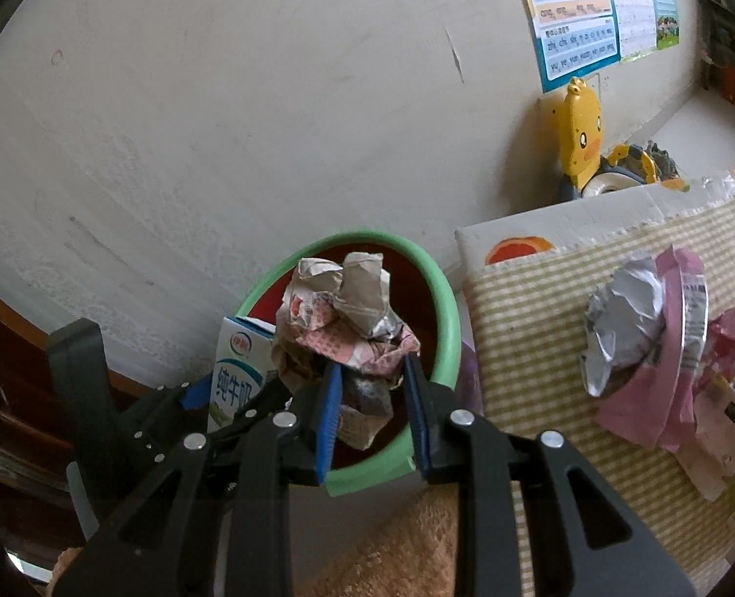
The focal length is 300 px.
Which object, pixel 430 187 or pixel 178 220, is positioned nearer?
pixel 178 220

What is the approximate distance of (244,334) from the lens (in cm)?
18.6

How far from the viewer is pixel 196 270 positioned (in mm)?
426

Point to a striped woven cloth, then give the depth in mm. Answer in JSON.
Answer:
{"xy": [537, 322], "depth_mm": 211}

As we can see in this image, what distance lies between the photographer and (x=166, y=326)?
0.474m

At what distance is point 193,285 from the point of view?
0.443 meters

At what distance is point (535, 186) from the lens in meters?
0.597

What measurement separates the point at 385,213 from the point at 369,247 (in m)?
0.229

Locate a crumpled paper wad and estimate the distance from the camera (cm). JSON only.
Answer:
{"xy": [345, 322], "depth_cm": 12.2}

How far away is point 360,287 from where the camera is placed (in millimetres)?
120

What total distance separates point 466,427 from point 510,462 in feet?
0.054

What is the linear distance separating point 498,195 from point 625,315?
1.646 feet

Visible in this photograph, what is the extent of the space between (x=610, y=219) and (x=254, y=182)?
428mm

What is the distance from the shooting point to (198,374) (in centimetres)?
60.7

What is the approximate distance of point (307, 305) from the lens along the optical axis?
0.124m

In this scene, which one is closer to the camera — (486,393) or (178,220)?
(486,393)

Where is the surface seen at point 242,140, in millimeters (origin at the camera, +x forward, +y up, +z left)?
(320, 198, 161)

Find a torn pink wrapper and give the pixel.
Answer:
[669, 371]

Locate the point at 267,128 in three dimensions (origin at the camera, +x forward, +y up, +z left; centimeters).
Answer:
(32.4, 21.4, 12.8)

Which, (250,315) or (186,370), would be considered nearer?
(250,315)
